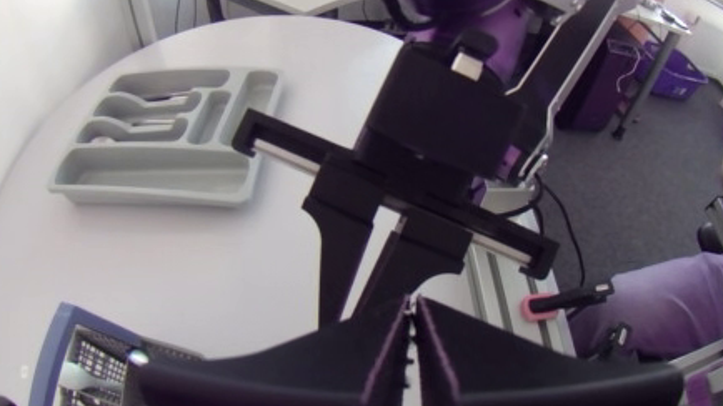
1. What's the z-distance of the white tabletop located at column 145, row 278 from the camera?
0.421 metres.
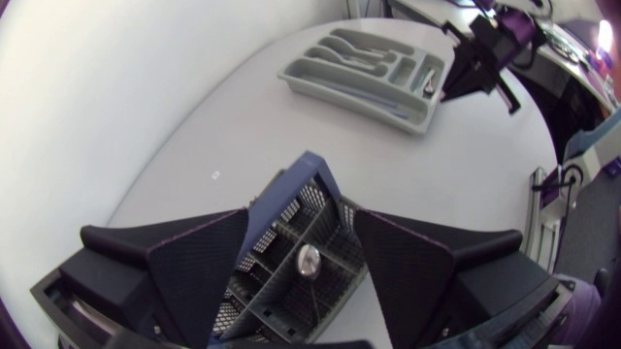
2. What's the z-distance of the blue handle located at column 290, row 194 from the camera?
0.144 metres.
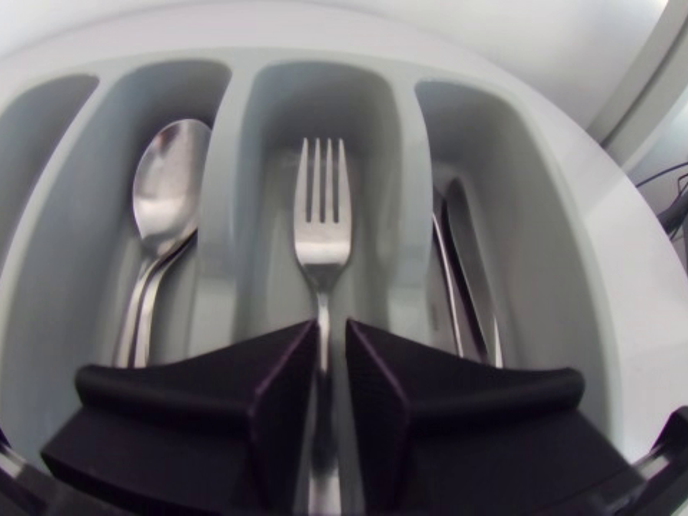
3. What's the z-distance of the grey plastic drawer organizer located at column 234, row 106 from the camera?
0.101 metres.
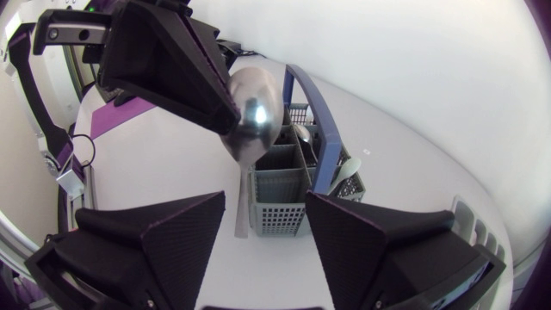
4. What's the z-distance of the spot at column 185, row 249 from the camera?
0.067 metres.
